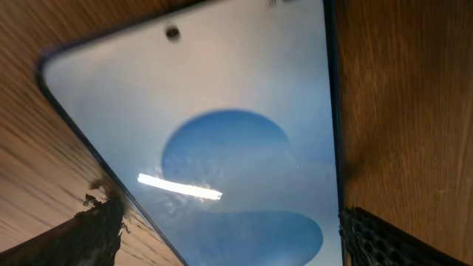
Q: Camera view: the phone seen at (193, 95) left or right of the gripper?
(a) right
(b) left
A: b
